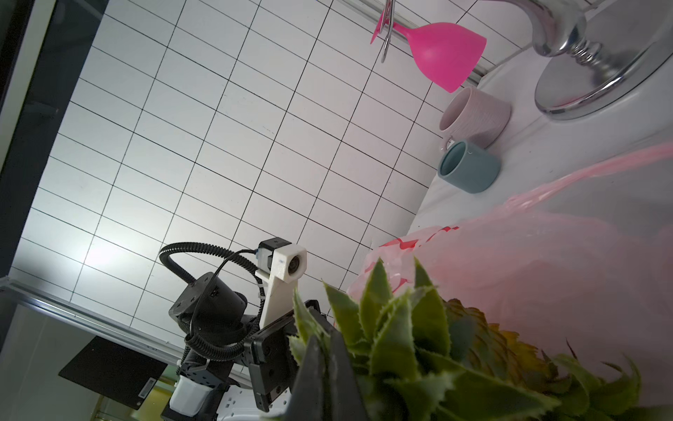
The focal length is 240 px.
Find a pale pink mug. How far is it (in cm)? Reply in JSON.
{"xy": [475, 117], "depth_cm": 44.3}
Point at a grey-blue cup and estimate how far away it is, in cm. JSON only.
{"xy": [468, 167], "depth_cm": 40.8}
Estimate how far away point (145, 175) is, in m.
0.610
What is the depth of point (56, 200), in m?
0.594
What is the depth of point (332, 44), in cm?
63.2
